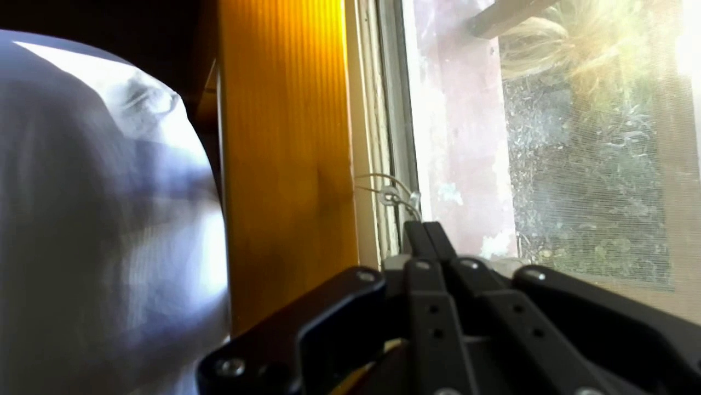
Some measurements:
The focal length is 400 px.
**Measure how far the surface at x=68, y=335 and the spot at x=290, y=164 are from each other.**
6.8 in

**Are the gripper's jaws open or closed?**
They look closed.

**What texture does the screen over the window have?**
A fine mesh.

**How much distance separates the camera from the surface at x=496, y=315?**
3.8 in

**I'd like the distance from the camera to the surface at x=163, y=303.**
10.5 in

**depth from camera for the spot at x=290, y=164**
7.5 in

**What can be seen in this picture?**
A black gripper, a window with a mesh screen, an orange-brown wooden panel, a thin looped wire and a shiny silvery surface are in view.

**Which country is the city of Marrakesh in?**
Marrakesh is in Morocco.

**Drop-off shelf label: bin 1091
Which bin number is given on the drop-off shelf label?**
The label gives bin 1091.

